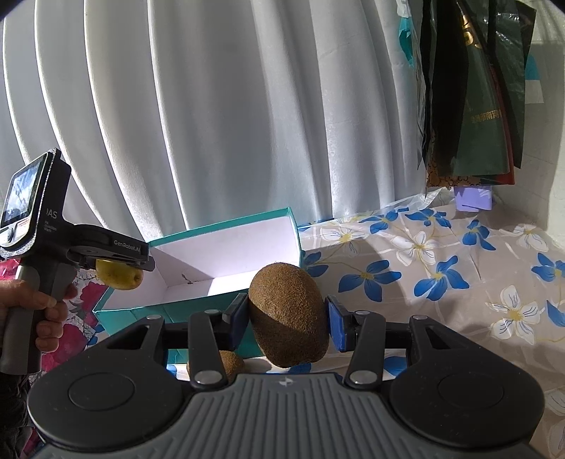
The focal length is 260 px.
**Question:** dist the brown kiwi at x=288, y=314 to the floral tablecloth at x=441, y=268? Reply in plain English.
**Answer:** From the brown kiwi at x=288, y=314 to the floral tablecloth at x=441, y=268 it is 34.1 cm.

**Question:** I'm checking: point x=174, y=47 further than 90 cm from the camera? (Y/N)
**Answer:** N.

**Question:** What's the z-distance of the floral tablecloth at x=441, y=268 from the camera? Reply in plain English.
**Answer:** From the look of it, the floral tablecloth at x=441, y=268 is 35.8 cm from the camera.

